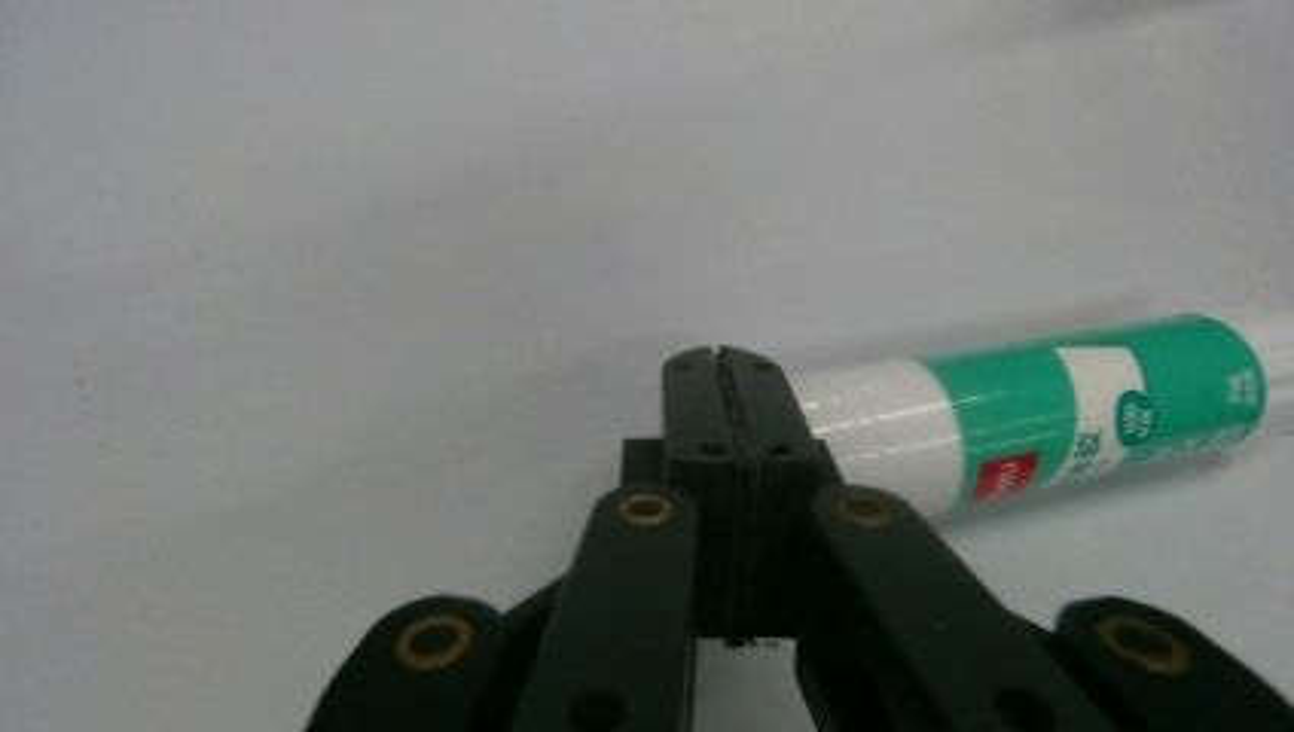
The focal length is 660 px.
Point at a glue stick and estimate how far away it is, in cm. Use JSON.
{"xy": [962, 428], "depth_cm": 9.2}
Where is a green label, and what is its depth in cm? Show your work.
Pixel: (1081, 404)
Edges: (1085, 332), (1112, 467)
Span in pixels = sqrt((1112 - 1085)**2 + (467 - 332)**2) = 138 px
True span ~ 2.4 cm
Depth = focal length * true span / span in pixels = 660 * 2.4 / 138 = 11.5 cm
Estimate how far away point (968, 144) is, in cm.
15.9
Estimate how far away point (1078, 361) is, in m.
0.115
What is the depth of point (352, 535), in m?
0.109
